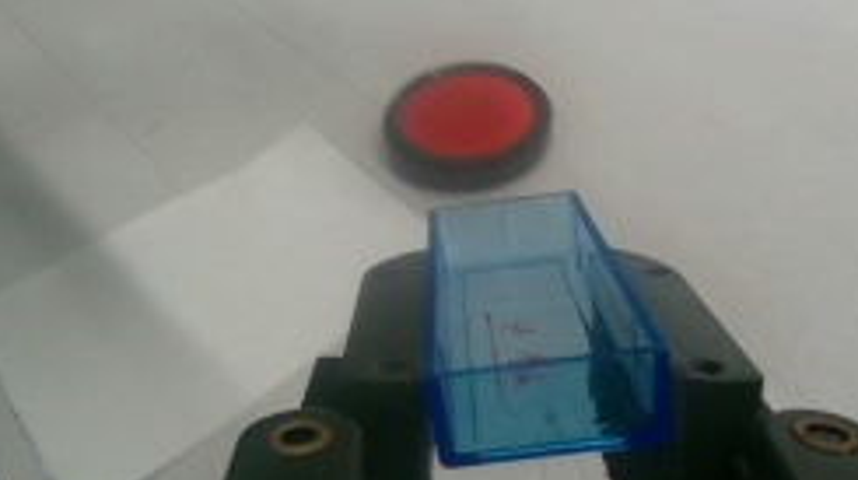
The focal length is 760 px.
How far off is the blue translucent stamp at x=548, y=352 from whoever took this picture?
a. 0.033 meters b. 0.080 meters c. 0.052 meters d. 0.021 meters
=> b
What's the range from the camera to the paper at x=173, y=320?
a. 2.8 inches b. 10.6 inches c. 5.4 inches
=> b
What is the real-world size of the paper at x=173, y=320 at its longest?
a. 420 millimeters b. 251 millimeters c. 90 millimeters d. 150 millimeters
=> d
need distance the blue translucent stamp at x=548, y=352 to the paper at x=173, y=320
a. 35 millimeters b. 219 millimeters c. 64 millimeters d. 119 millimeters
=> b
